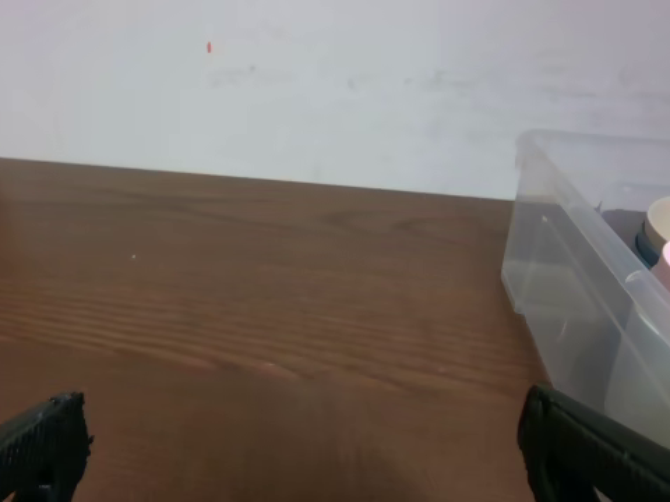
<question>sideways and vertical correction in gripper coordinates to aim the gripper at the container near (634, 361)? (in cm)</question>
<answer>Right 16.4cm, down 7.0cm.</answer>
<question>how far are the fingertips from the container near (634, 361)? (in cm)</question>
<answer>Around 20.4cm.</answer>
